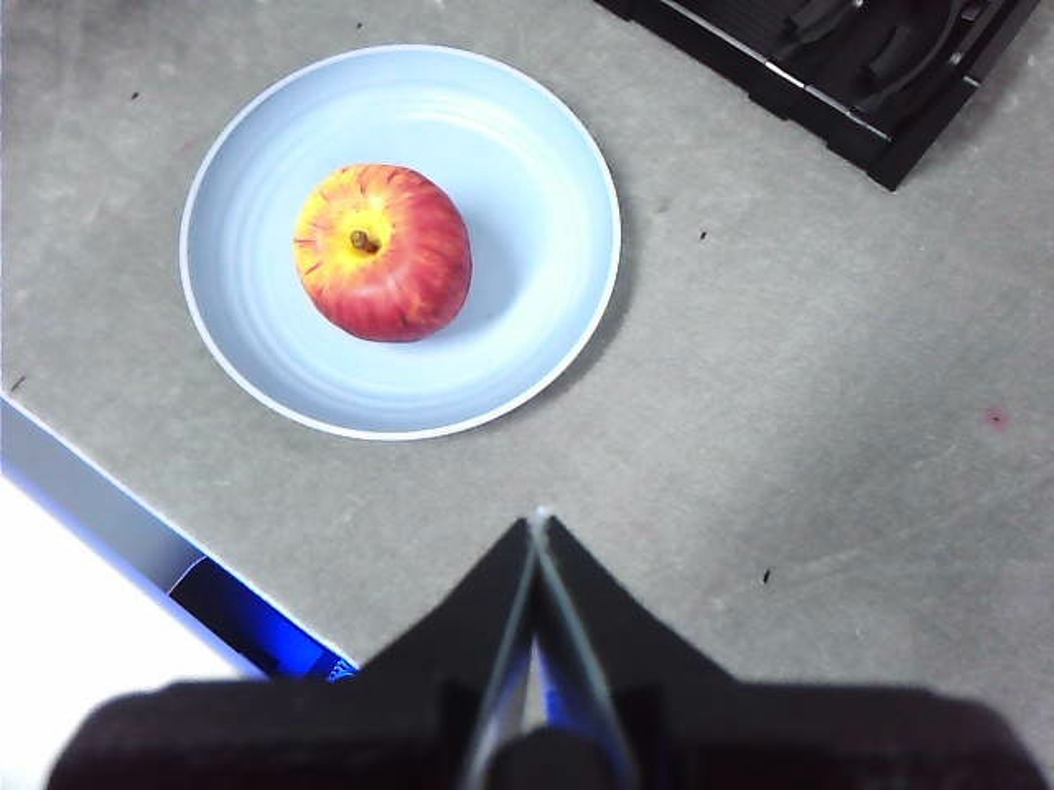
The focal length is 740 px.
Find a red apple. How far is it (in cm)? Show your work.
Location: (386, 252)
Edge pixels: (382, 165), (382, 341)
Size in pixels = 341 - 165 = 176 px
Actual size ~ 7.0 cm
Depth = focal length * actual size / size in pixels = 740 * 7.0 / 176 = 29.4 cm
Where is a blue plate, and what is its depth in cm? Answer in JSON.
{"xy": [527, 181], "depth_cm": 37.5}
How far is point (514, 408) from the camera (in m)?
0.346
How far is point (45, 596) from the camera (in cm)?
32.0
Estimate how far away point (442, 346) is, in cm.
34.9
